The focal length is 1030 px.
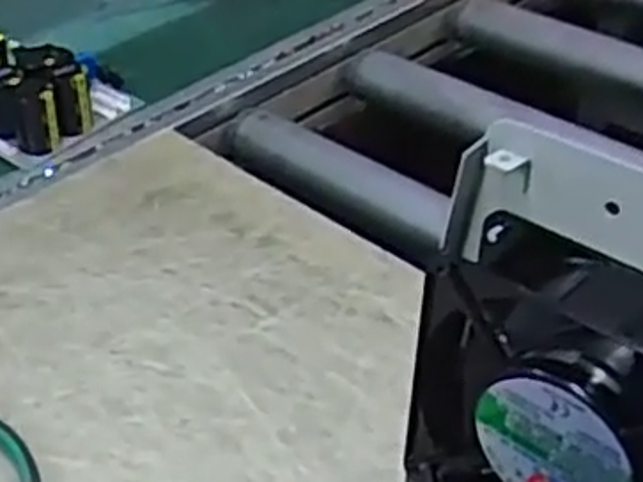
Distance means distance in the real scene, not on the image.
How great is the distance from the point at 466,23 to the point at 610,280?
2.276ft

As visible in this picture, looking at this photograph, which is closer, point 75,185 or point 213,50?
point 75,185

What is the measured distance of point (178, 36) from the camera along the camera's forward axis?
95.7 cm

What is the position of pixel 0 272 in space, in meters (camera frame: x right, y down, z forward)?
(-0.217, 0.021, 0.683)

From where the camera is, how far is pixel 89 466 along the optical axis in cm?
56.0

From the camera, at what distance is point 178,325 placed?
0.65m

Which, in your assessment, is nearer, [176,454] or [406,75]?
[176,454]

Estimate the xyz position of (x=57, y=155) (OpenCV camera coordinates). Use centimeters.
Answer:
(-20.8, -6.8, 79.9)

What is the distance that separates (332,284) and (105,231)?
16.5cm

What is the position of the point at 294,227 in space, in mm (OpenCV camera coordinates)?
(-19, -9, 730)

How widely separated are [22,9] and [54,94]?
267 millimetres

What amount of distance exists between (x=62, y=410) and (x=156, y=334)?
8.3 cm

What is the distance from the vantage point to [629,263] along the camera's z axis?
371 mm

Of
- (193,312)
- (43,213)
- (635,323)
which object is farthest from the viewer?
(43,213)

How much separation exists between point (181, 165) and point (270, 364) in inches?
8.42

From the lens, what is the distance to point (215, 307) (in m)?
0.66

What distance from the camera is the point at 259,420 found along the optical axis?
593 mm

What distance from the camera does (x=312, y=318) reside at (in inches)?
26.01

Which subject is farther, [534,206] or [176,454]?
[176,454]

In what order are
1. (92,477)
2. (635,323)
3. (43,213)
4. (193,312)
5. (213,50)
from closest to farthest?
(635,323) → (92,477) → (193,312) → (43,213) → (213,50)

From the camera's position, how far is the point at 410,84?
939 millimetres

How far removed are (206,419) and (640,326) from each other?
0.959ft

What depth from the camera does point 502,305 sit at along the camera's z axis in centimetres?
39.9
